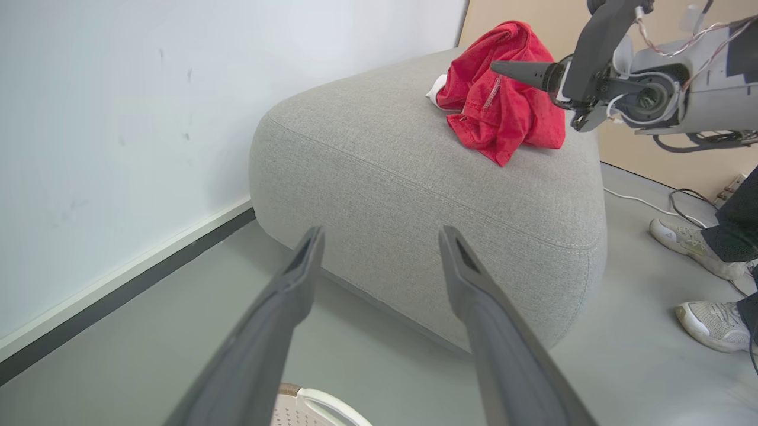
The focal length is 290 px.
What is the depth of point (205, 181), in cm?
53.3
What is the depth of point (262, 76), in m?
0.543
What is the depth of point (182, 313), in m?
0.491
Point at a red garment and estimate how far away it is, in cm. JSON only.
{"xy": [509, 116], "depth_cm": 35.8}
